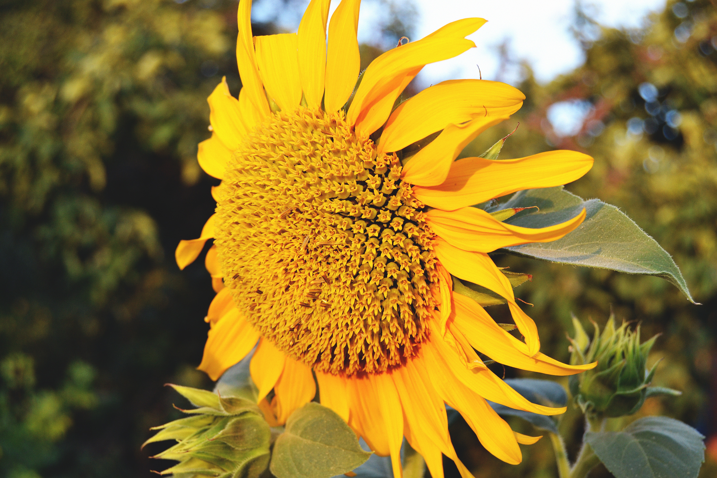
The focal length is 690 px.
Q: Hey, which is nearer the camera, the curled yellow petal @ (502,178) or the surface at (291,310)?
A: The curled yellow petal @ (502,178) is closer.
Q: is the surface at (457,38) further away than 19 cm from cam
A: Yes
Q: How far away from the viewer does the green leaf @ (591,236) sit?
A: Maybe 29.1 cm.
